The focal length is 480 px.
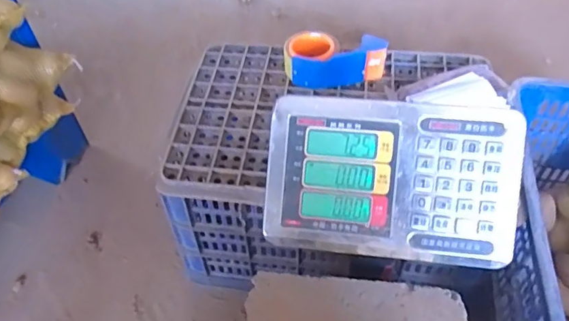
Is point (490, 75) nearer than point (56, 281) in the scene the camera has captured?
Yes

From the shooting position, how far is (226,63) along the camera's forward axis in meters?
0.838

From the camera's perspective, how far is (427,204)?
0.491 metres

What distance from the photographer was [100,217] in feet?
3.239

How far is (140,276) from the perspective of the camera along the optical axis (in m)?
0.895

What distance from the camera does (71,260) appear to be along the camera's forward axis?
0.926 metres

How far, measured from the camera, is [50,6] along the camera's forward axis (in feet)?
4.825

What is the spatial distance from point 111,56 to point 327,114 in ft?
3.336

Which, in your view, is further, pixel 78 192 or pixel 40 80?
pixel 78 192

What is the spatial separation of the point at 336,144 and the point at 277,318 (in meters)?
0.225

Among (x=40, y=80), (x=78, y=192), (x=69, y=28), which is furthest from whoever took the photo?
(x=69, y=28)

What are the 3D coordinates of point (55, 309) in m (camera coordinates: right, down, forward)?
(-0.424, 0.276, 0.857)

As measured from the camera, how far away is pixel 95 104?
123.5 centimetres

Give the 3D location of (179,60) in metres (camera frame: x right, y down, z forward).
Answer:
(-0.281, -0.265, 1.266)

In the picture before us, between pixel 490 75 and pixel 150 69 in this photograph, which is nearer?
pixel 490 75

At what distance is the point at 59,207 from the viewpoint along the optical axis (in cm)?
100.2

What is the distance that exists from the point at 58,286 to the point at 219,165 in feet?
1.486

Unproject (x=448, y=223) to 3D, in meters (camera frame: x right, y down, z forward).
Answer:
(0.167, 0.064, 0.488)

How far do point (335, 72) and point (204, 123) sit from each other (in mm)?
222

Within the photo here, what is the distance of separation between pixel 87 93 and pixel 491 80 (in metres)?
0.997

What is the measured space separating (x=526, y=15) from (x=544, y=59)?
194 mm

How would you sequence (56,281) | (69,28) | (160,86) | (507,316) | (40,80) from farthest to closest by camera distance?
1. (69,28)
2. (160,86)
3. (56,281)
4. (40,80)
5. (507,316)

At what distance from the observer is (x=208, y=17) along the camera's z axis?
1.379 meters
